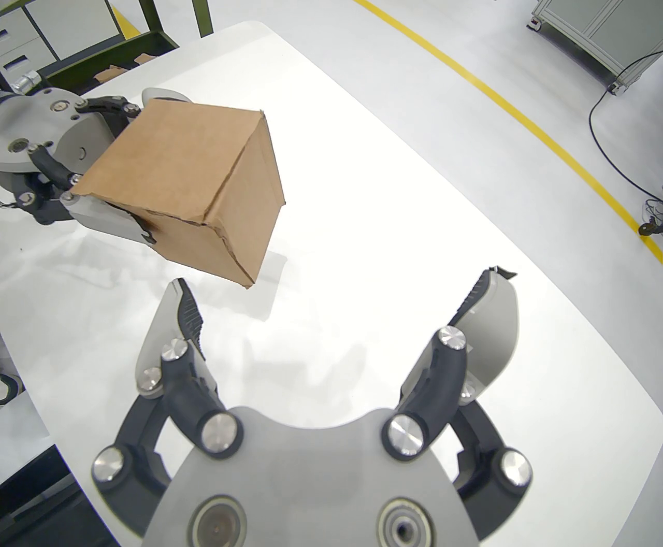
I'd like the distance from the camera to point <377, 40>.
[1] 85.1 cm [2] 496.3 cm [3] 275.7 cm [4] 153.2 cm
4
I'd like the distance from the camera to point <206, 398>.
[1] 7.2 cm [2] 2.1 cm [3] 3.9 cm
1
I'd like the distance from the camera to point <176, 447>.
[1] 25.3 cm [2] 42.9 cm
1
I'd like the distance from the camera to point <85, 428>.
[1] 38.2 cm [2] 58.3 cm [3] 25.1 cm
3
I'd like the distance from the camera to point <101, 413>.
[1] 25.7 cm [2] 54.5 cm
1
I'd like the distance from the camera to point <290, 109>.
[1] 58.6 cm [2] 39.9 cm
2
